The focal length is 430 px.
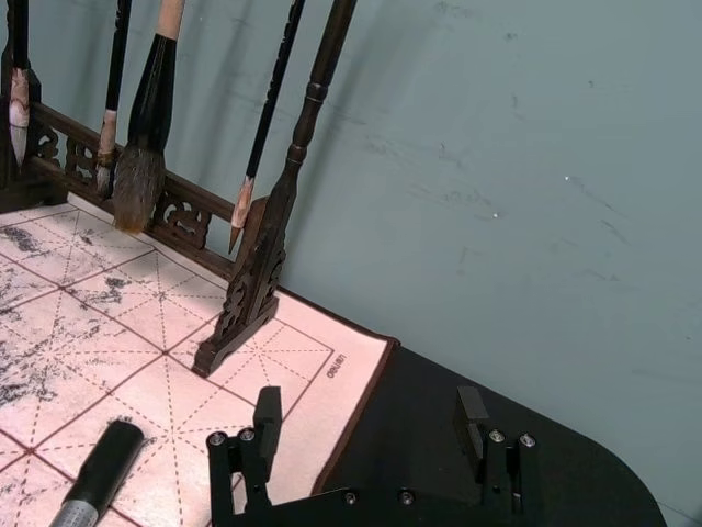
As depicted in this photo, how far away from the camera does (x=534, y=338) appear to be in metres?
0.393

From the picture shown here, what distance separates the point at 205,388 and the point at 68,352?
9.0 cm

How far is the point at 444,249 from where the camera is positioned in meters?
0.390

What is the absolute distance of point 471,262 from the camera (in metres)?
0.387

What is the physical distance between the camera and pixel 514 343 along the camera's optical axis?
0.399 meters

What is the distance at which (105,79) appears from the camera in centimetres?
42.8

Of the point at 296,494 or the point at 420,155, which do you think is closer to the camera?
the point at 296,494

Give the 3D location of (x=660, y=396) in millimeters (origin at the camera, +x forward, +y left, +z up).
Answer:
(379, -277, -118)

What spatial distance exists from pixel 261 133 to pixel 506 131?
198 mm

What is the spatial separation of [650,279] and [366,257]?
239 millimetres

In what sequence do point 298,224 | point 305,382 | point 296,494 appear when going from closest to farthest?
point 296,494 < point 305,382 < point 298,224

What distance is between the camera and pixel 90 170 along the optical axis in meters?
0.345

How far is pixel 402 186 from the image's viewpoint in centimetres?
38.2

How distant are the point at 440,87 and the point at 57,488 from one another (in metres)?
0.361

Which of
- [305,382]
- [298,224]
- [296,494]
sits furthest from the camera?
[298,224]

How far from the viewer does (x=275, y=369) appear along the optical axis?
0.332 meters

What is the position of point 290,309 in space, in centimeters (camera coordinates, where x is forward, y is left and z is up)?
(40.8, 5.5, -4.3)

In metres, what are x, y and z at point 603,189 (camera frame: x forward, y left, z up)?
(0.339, -0.202, 0.059)

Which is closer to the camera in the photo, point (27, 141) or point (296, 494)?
point (296, 494)

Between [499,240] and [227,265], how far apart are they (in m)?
0.228

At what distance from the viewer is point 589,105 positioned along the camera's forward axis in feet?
1.065

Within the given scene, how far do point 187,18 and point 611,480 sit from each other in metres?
0.540
